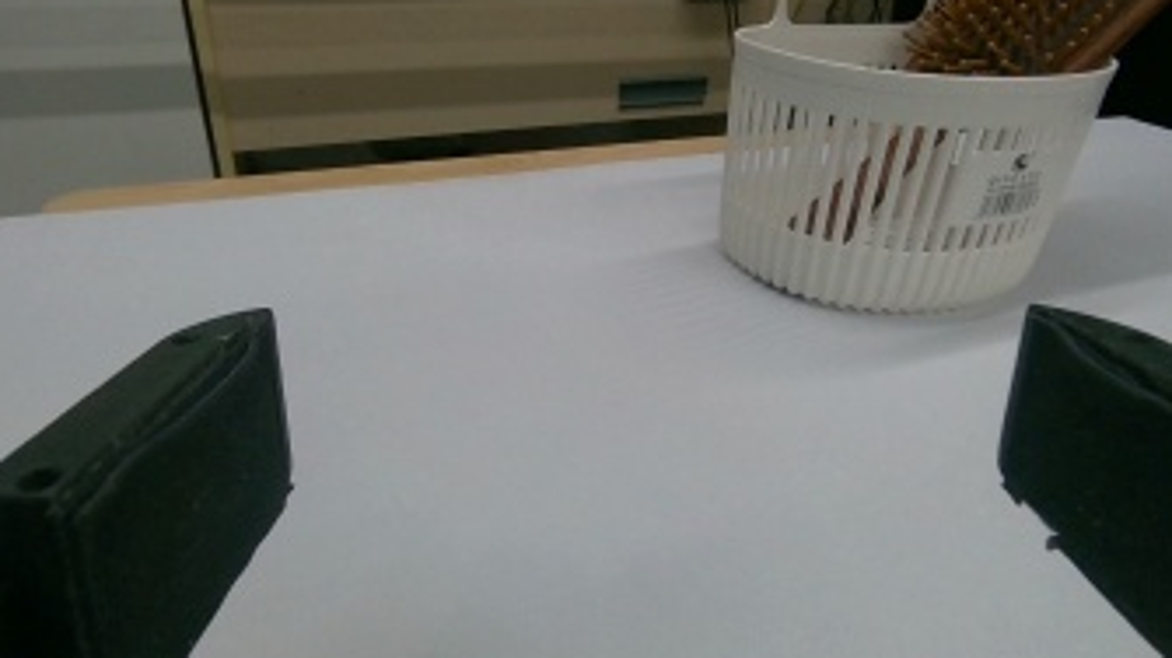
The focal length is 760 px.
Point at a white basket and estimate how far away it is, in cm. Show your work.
Position in the image: (921, 246)
Opposite edges: (736, 51), (1061, 190)
Span in the image = √((1061 - 736)² + (190 - 51)²) = 353 px
Actual span ≈ 14.5 cm
Distance from the camera = focal length × actual span / span in the image = 760 × 14.5 / 353 = 31.2 cm
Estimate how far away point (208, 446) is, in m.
0.073
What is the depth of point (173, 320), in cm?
29.9
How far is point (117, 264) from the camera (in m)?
0.339
